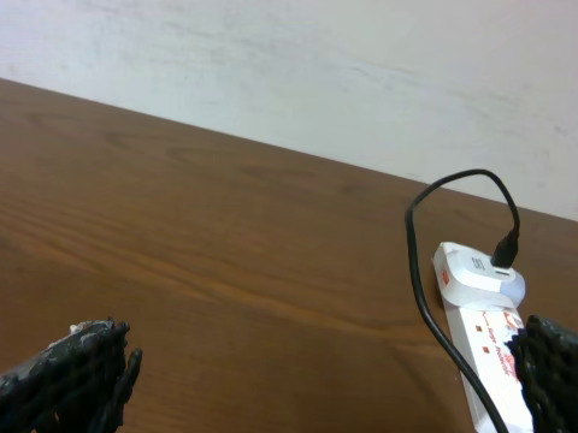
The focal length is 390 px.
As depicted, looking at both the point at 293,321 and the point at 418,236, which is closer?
the point at 293,321

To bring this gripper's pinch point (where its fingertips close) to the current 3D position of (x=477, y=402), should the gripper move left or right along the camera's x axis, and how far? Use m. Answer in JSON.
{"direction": "right", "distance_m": 0.126}

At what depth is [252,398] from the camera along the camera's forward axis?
0.25 meters

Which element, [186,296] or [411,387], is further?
[186,296]

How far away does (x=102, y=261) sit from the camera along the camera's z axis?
33.9cm

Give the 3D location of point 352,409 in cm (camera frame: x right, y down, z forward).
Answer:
(4.2, 12.9, 25.7)

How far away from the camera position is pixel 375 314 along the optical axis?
33.5cm

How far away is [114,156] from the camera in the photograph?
0.50 m

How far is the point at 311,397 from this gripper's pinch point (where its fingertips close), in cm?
18.7

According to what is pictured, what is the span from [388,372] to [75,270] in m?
0.26

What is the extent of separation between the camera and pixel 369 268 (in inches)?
15.25

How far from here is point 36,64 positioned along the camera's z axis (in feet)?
2.04

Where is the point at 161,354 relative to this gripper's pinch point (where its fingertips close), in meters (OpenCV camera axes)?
(-0.092, 0.060, 0.178)

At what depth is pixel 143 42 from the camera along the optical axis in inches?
22.85

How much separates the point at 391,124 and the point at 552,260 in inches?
11.26

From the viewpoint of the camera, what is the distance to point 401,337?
1.042ft

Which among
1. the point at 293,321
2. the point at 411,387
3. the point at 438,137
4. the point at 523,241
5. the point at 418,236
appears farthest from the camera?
the point at 438,137

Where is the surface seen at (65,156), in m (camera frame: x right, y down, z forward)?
(-0.263, -0.070, 0.476)

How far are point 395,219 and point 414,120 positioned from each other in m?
0.18

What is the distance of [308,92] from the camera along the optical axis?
578 mm

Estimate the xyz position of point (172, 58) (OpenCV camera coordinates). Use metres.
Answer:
(-0.170, -0.234, 0.586)

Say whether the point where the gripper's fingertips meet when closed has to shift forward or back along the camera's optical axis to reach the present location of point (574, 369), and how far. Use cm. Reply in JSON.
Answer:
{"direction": "back", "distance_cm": 2.2}

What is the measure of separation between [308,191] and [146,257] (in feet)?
0.73

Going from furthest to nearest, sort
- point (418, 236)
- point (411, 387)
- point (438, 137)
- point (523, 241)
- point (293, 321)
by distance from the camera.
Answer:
point (438, 137)
point (523, 241)
point (418, 236)
point (293, 321)
point (411, 387)

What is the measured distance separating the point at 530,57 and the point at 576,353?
1.842ft

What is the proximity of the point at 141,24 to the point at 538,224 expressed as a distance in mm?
651

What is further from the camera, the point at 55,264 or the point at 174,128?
the point at 174,128
